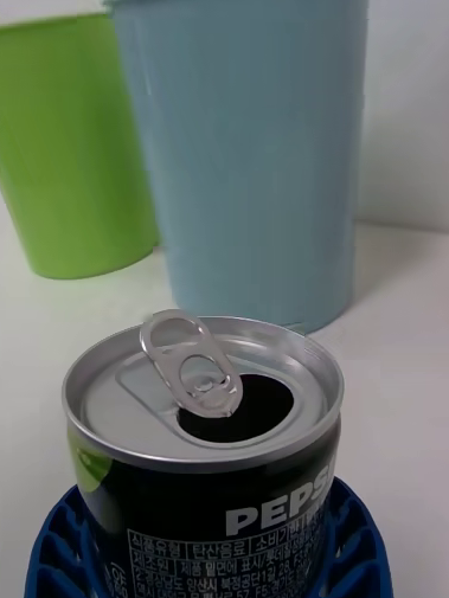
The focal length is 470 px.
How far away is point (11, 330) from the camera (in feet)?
1.329

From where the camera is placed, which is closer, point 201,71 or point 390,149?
point 201,71

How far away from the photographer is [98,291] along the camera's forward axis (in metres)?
0.451

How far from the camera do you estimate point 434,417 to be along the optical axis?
0.875 feet

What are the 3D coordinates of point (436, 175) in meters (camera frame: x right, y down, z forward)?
(0.201, -0.117, 0.456)

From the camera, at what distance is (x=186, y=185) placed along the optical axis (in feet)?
0.976

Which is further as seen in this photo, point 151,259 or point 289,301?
point 151,259

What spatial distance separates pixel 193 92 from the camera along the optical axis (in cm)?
26.2

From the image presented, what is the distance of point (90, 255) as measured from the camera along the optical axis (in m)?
0.466

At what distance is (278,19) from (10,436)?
0.938ft

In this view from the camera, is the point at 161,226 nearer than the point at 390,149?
Yes

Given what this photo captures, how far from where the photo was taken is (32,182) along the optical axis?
0.425 meters

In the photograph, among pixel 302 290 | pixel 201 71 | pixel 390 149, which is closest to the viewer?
pixel 201 71

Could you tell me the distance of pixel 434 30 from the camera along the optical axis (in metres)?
0.404

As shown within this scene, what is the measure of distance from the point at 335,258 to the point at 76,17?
28.1cm

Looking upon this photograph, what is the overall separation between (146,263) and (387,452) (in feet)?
1.055

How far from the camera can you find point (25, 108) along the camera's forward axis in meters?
0.389

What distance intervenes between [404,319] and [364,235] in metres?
0.161

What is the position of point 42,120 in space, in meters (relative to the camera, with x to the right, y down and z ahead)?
(-0.155, -0.152, 0.396)

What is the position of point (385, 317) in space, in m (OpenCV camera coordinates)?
(0.122, 0.015, 0.359)

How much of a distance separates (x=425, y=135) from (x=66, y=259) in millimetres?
363

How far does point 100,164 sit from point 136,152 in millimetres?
42

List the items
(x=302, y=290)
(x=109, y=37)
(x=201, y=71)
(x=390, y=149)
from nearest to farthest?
(x=201, y=71) → (x=302, y=290) → (x=109, y=37) → (x=390, y=149)
